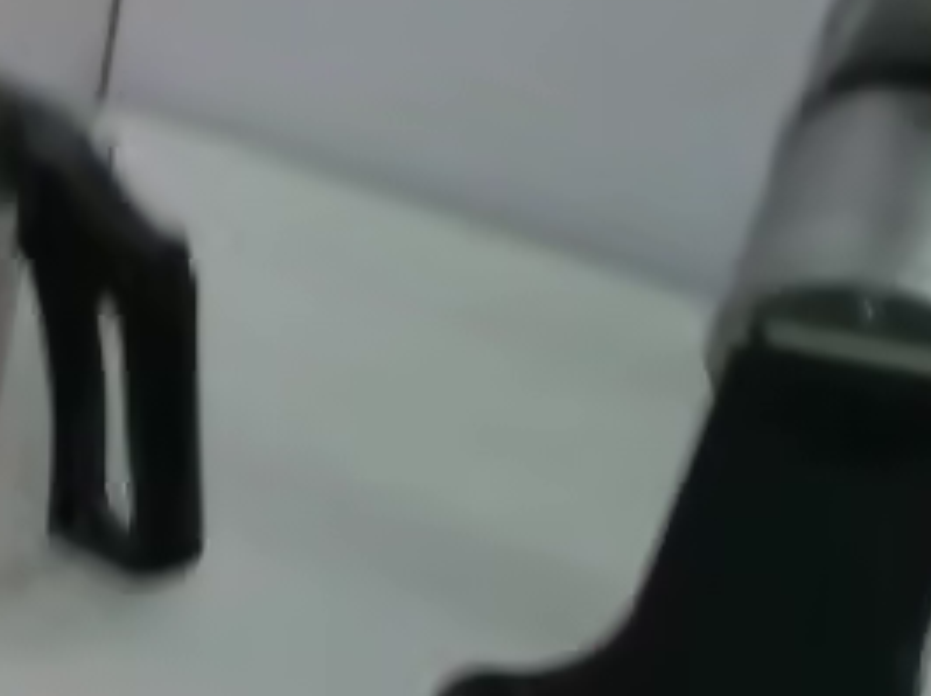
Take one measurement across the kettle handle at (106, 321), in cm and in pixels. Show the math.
Physical span ≈ 11.5 cm
Endpoints: (66, 113), (156, 576)
Span in pixels = √((156 - 66)² + (576 - 113)²) = 472 px
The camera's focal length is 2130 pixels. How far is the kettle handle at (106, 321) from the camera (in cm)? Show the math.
Distance from the camera = focal length · physical span / span in pixels = 2130 · 11.5 / 472 = 51.9 cm
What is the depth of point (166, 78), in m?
0.940
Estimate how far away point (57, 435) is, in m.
0.534
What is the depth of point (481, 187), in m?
0.921
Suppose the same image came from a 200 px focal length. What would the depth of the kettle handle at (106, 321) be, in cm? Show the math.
Distance from the camera = focal length · physical span / span in pixels = 200 · 11.5 / 472 = 4.9 cm
